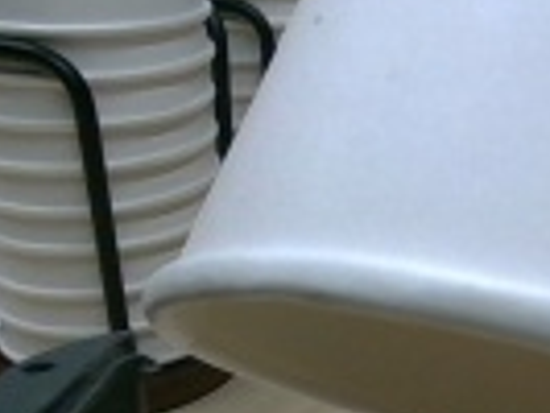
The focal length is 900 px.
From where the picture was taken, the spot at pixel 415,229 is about 79 mm away.
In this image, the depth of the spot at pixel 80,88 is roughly 285 mm.
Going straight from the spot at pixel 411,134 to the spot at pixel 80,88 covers 213 mm.
